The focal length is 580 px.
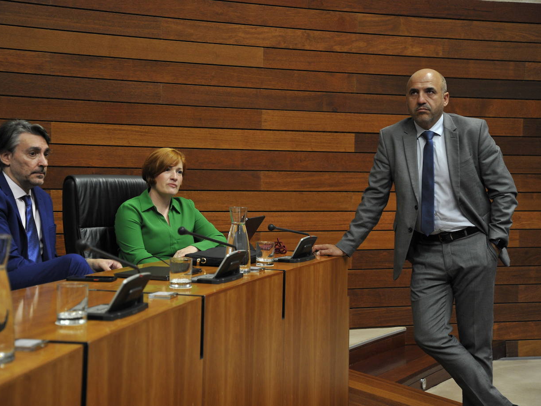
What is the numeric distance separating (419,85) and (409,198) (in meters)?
0.47

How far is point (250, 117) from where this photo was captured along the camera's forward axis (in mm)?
3754

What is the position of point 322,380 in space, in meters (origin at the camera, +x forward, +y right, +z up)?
(2.28, 0.20, -0.70)

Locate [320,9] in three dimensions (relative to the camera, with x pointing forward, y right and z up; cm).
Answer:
(384, 33, 128)

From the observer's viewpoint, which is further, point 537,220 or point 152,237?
point 537,220

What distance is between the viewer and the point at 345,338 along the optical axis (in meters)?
2.52

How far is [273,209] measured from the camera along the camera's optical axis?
12.5ft

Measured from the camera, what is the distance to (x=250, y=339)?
176 cm

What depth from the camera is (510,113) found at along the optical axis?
4.17 m

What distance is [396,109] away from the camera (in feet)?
13.1

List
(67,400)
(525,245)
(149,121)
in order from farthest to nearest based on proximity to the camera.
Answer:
(525,245)
(149,121)
(67,400)

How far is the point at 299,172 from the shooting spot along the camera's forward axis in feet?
12.7

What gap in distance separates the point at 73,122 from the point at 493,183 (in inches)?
92.4

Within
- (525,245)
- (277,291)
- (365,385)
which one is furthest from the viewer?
(525,245)

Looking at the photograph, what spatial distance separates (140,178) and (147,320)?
1746 millimetres

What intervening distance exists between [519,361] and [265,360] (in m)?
2.94

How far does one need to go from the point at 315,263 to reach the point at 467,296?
2.14 feet

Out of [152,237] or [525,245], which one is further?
[525,245]

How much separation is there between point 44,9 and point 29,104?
0.55m

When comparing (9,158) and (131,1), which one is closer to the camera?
(9,158)

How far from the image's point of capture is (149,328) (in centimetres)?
125

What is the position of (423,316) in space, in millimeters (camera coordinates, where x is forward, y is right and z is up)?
(2367, 623, -465)

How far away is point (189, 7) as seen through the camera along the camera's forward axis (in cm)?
356
